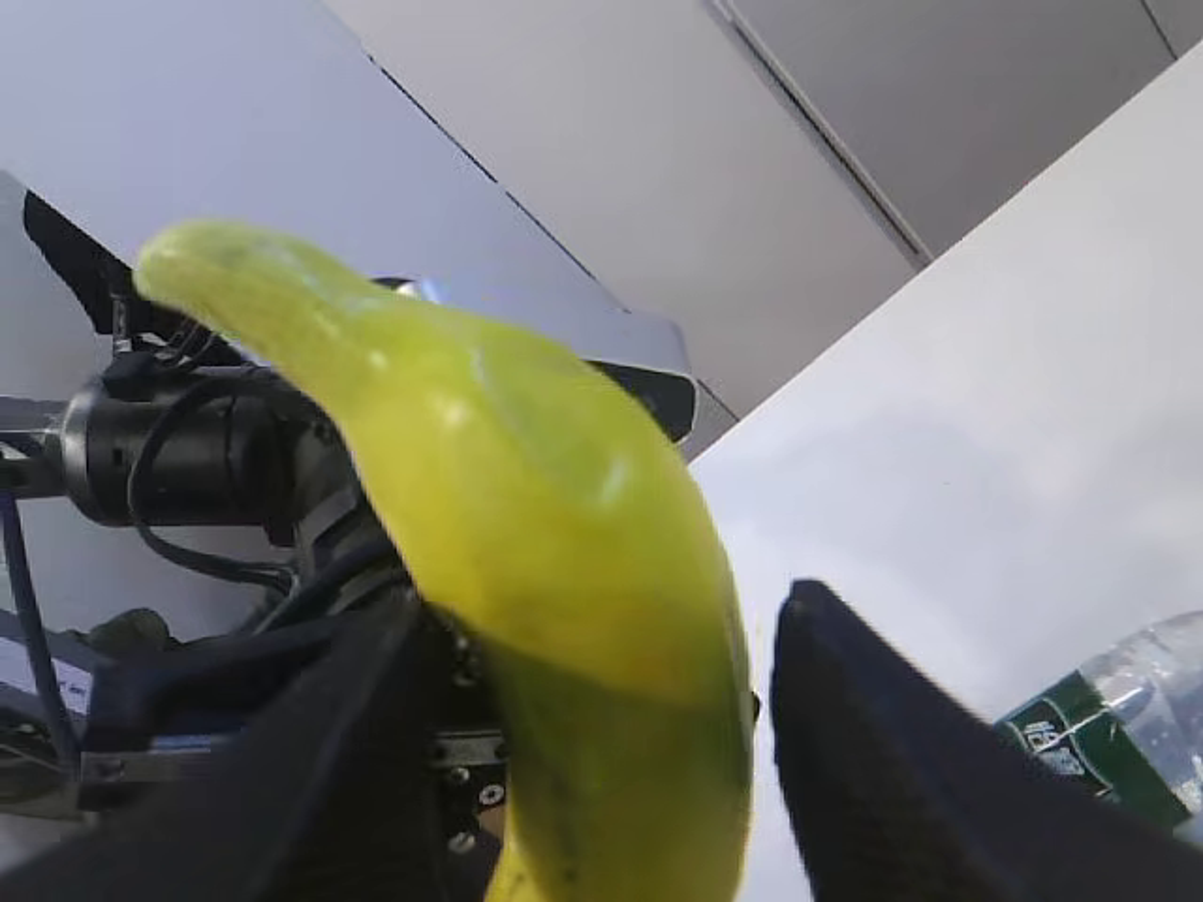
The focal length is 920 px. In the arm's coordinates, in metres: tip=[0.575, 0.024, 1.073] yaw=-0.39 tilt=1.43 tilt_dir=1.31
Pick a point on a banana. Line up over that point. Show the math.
Banana: pixel (547, 562)
Spot straight below the gripper: (595, 609)
Offset right in the image ≈ 0.007 m (measured in the arm's xy plane; from this camera angle, the point appears left of the landing spot)
Offset up in the image ≈ -0.009 m (measured in the arm's xy plane; from this camera angle, the point appears above the landing spot)
Image right, in the arm's axes = (cos(yaw), sin(yaw)) = (cos(-0.39), sin(-0.39)) = (0.925, -0.380)
Image up, in the arm's axes = (-sin(yaw), cos(yaw)) = (0.380, 0.925)
Move = offset right * image right + offset up * image up = 0.007 * (0.925, -0.380) + (-0.009) * (0.380, 0.925) = (0.003, -0.011) m
Target = tip + move = (0.575, 0.024) + (0.003, -0.011) = (0.578, 0.013) m
Distance to move = sqrt(0.003^2 + (-0.011)^2) = 0.011 m
Lined up before moving (within 0.02 m)? 0.011 < 0.02, so yes
